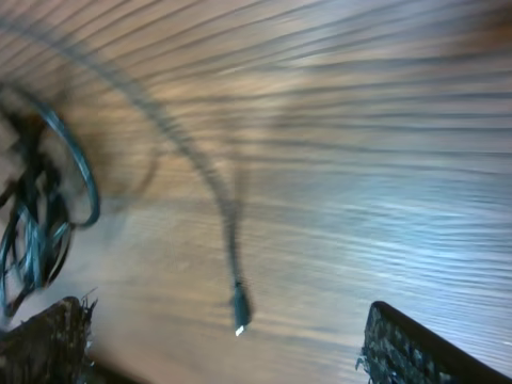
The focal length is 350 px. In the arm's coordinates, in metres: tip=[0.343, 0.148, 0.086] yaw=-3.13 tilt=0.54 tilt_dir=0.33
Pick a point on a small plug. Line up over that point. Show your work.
Small plug: pixel (240, 300)
Spot straight below the gripper: (330, 169)
Offset right in the picture ≈ -0.045 m
Offset up in the picture ≈ -0.121 m
Picture right, in the arm's axes = (cos(yaw), sin(yaw)) = (cos(-3.13), sin(-3.13)) = (-1.000, -0.012)
Picture up, in the arm's axes = (-sin(yaw), cos(yaw)) = (0.012, -1.000)
Move = offset right × picture right + offset up × picture up = -0.045 × (-1.000, -0.012) + (-0.121) × (0.012, -1.000) = (0.044, 0.122) m
Goal = tip + move = (0.343, 0.148) + (0.044, 0.122) = (0.387, 0.270) m
Distance to move = √(0.044² + 0.122²) = 0.130 m
Already lined up (within 0.02 m)? 0.130 ≥ 0.02, so no
